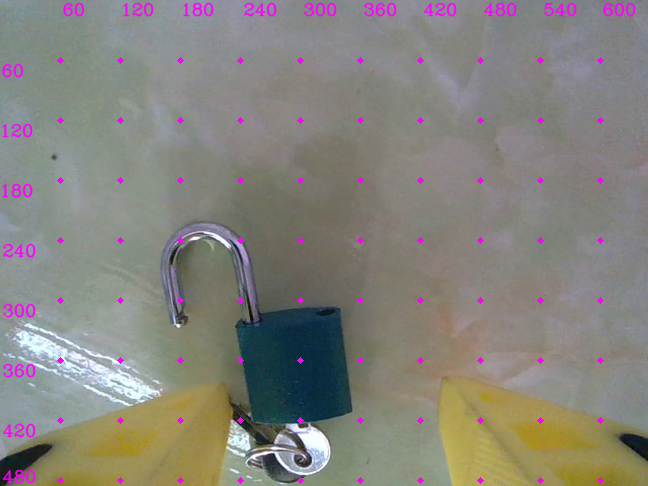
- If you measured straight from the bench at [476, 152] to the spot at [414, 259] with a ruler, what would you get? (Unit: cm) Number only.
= 3.0
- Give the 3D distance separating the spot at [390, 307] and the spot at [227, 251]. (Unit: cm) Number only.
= 4.3
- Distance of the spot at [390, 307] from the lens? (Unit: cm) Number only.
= 10.0
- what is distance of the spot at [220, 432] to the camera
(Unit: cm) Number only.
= 9.0
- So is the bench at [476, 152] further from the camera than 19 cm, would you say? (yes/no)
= No
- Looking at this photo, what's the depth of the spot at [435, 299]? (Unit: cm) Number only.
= 10.1
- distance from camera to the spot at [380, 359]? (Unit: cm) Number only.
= 10.2
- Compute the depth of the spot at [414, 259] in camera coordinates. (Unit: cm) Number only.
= 9.9
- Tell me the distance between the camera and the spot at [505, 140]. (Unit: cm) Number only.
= 9.6
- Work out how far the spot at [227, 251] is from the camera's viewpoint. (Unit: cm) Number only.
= 9.5
